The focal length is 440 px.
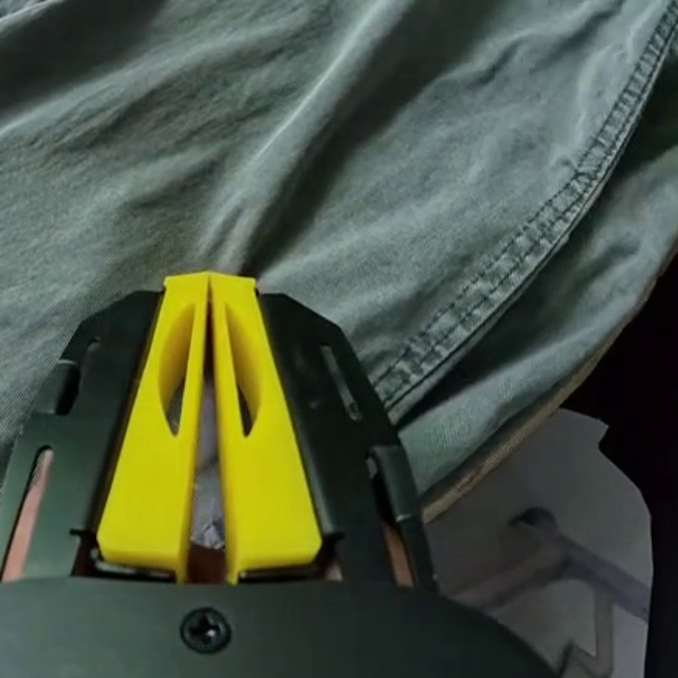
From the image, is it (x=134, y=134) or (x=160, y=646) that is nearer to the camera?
(x=160, y=646)

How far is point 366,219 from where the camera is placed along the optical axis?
198 mm

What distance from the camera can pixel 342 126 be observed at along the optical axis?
20.3cm

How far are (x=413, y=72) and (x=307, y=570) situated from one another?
9.31 inches

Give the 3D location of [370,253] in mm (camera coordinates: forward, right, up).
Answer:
(197, 15, 38)

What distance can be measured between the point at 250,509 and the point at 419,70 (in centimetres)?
23.4

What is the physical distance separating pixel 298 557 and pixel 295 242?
14.7 cm

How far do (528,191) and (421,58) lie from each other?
0.307ft

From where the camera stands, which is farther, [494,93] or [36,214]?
[494,93]

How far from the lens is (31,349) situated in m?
0.160

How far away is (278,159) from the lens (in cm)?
20.1

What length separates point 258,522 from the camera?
68 millimetres

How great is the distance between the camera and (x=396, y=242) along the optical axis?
0.200 metres

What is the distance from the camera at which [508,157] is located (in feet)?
0.697

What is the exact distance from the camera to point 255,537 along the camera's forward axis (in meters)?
0.066

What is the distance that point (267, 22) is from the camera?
0.708 feet

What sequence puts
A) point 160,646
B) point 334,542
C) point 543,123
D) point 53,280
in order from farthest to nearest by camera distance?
point 543,123 → point 53,280 → point 334,542 → point 160,646

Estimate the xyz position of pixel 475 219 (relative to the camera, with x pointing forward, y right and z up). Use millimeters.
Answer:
(204, 67, 54)

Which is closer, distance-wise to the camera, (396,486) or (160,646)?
(160,646)

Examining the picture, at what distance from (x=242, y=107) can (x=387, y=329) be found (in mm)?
137

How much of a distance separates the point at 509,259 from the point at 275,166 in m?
0.118

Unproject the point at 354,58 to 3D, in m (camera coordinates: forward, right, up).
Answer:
(0.210, 0.017, 0.149)

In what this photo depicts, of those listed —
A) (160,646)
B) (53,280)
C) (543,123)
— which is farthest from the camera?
(543,123)
